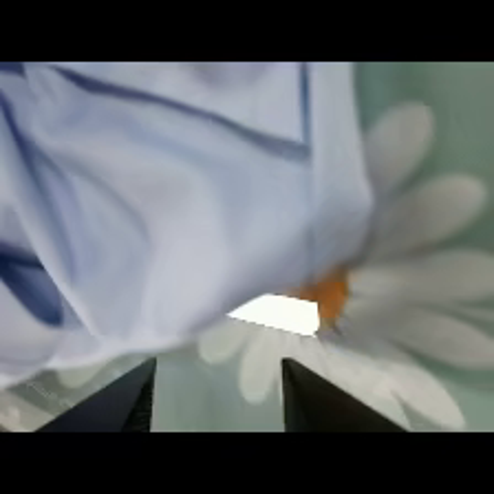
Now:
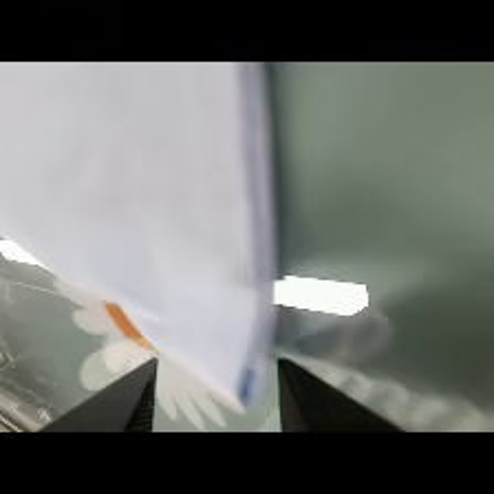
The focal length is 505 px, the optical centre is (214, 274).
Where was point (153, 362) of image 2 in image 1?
on the gripper
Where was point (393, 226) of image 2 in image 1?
out of view
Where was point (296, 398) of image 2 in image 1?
on the gripper
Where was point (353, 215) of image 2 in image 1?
out of view
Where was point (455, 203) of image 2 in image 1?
out of view
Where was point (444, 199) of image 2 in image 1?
out of view
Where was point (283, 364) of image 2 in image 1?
on the gripper
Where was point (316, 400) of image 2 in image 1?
on the gripper
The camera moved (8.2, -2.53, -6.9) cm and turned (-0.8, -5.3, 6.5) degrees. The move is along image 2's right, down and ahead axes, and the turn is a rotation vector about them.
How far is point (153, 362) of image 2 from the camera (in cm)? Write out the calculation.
Match in image 1: it moves with the camera, so can't triangulate
Depth: about 19.0 cm
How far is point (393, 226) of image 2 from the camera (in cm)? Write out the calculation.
Match in image 1: out of view, so can't triangulate
Depth: about 11.8 cm
